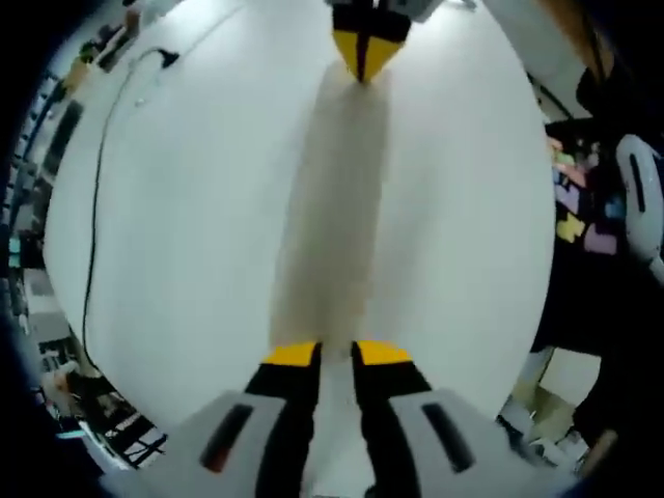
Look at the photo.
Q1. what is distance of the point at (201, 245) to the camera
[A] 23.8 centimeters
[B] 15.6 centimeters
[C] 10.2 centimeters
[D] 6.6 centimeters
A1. B

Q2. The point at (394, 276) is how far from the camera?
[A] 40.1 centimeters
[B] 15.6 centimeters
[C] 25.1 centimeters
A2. B

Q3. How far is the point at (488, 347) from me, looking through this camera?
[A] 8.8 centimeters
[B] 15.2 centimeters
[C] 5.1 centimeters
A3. B

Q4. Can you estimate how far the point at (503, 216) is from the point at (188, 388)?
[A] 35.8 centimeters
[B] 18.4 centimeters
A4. A

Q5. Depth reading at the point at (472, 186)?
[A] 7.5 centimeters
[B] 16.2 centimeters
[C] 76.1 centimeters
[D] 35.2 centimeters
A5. B

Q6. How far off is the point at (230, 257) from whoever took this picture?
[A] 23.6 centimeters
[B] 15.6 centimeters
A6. B

